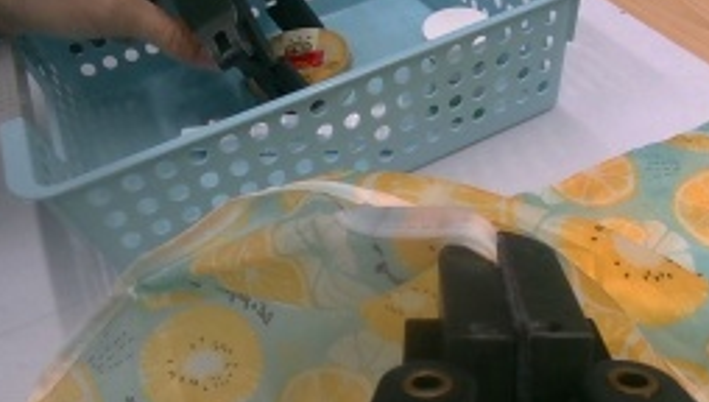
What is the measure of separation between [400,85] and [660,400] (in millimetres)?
254

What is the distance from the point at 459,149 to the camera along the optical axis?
0.359 m

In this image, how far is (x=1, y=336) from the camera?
326 mm

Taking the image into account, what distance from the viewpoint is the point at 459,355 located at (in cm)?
7.7

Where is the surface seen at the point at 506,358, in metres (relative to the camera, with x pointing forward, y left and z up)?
(0.077, -0.020, -0.021)

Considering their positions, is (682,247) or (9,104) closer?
(682,247)

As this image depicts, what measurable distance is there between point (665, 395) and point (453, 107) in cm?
27.8

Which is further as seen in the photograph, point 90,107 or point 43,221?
point 90,107

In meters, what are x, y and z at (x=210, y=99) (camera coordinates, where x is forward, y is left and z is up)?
(0.435, 0.095, 0.068)

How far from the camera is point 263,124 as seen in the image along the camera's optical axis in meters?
0.289

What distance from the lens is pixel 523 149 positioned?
0.351 m

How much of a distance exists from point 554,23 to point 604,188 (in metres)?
0.092

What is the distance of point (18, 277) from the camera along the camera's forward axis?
1.152 feet

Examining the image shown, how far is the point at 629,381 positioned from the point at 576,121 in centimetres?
31.7

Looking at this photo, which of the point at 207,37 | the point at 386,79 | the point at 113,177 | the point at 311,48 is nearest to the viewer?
the point at 113,177

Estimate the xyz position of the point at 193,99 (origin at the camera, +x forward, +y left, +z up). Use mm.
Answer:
(437, 107, 68)

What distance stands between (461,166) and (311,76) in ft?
0.368

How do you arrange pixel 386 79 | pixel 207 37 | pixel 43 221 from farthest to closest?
1. pixel 43 221
2. pixel 207 37
3. pixel 386 79

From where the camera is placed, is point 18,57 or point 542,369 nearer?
point 542,369

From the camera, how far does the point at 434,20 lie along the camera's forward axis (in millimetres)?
354

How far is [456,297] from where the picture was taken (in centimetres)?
8.9

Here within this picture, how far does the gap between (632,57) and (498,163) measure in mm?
137

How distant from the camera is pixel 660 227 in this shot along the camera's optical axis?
289 mm
